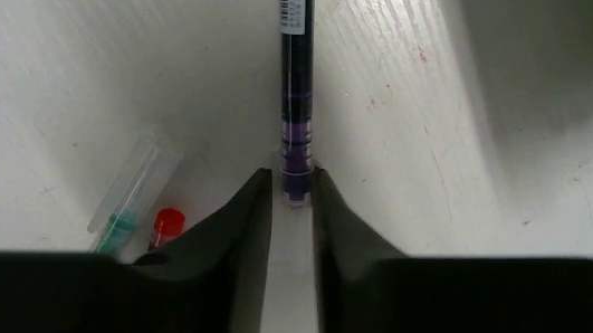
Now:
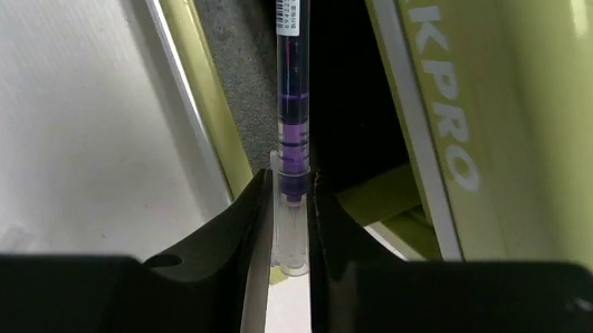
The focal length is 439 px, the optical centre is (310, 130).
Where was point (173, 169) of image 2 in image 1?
[429, 31]
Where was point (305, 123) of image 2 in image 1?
moved
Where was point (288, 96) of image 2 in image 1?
moved
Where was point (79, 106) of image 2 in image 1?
out of view
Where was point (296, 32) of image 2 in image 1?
moved
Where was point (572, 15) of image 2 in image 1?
out of view
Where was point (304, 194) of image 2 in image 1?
on the gripper
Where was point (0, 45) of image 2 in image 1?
out of view
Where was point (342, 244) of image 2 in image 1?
on the gripper
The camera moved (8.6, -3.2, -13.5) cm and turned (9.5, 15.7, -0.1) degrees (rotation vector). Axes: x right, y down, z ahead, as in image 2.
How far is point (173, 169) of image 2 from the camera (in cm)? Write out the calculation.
Match in image 1: (429, 31)
Lens distortion: small
Corrected for the turn = (429, 31) rotated by (-9.5, -15.7, 0.1) degrees = (305, 108)
Shift in x = 305 - 173 = 132 px
Pixels from centre = 305 - 310 = -5 px
Depth = (focal length * move right - pixels from centre * move ahead) / shift = (439 * 8.6 - (-5) * (-13.5)) / 132 = (3775.4 - 67.5) / 132 = 3707.9 / 132 = 28.1 cm
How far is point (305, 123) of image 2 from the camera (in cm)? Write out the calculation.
Match in image 1: it moved, so can't triangulate
Depth ≈ 13.3 cm
